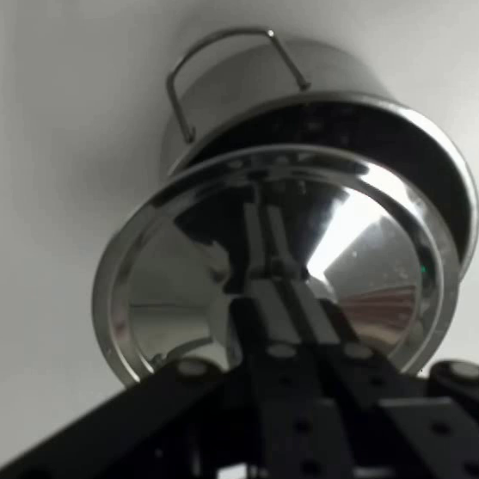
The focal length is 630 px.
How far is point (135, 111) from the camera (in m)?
0.244
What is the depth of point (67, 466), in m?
0.093
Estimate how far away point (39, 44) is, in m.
0.231
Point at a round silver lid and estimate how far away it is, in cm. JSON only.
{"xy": [278, 211], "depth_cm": 17.5}
